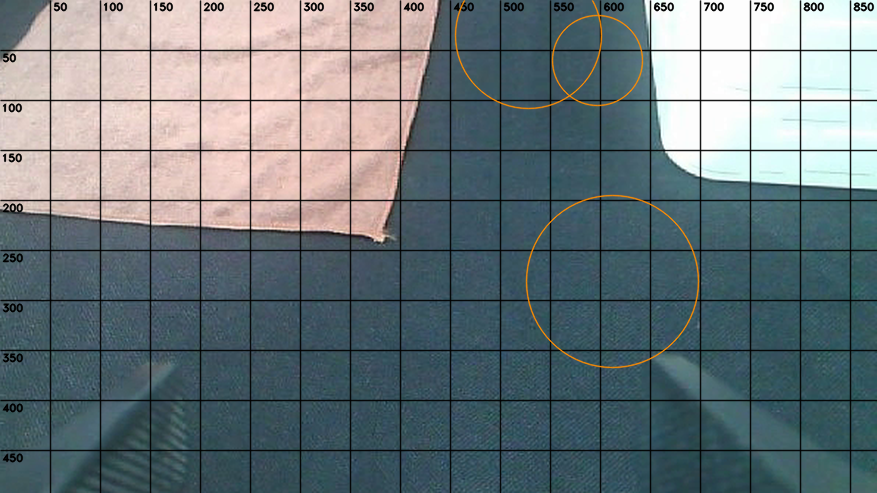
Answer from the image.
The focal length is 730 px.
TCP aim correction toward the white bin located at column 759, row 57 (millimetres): 190 right / 14 up
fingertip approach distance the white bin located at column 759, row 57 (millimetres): 287
